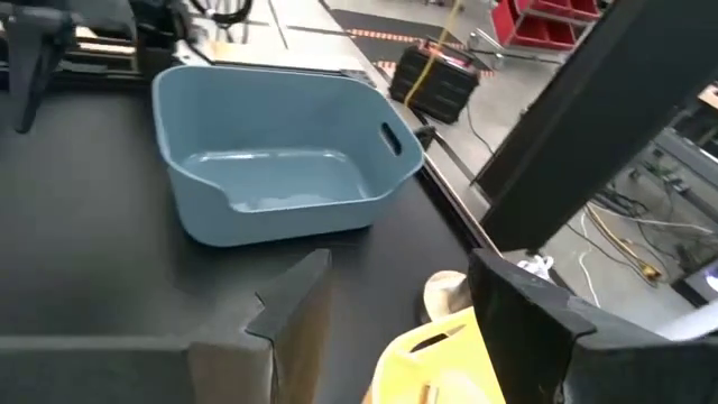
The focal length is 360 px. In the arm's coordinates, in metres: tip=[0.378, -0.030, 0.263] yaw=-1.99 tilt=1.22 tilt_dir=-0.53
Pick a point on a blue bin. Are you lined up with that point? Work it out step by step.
Blue bin: pixel (290, 147)
Where the gripper would land if it went straight down: below the image
Offset right in the image ≈ -0.055 m
Offset up in the image ≈ 0.373 m
Image right, in the arm's axes = (cos(yaw), sin(yaw)) = (cos(-1.99), sin(-1.99)) = (-0.407, -0.913)
Image up, in the arm's axes = (-sin(yaw), cos(yaw)) = (0.913, -0.407)
Move = offset right × image right + offset up × image up = -0.055 × (-0.407, -0.913) + 0.373 × (0.913, -0.407) = (0.363, -0.102) m
Target = tip + move = (0.378, -0.030) + (0.363, -0.102) = (0.741, -0.132) m
Distance to move = √(0.363² + (-0.102)²) = 0.377 m
Lined up (within 0.02 m)? 0.377 ≥ 0.02, so no
